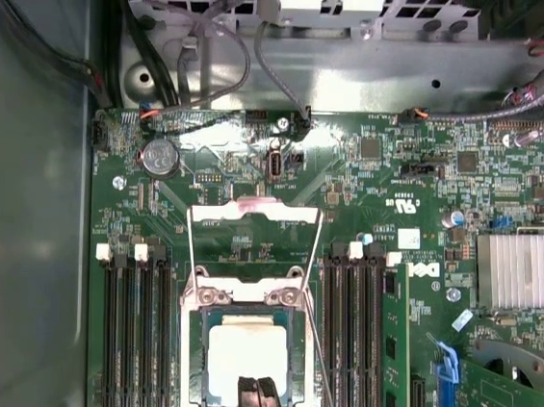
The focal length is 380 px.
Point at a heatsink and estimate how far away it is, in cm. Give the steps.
Pixel: (510, 260)
Opposite edges: (510, 235), (510, 309)
Apparent size = 309 - 235 = 74 px
True size ~ 4.2 cm
Distance from the camera = focal length * true size / apparent size = 380 * 4.2 / 74 = 21.6 cm
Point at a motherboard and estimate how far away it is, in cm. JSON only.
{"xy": [349, 259], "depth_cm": 21.1}
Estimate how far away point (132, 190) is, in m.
0.221
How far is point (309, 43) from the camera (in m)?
0.241
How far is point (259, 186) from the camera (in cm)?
22.2
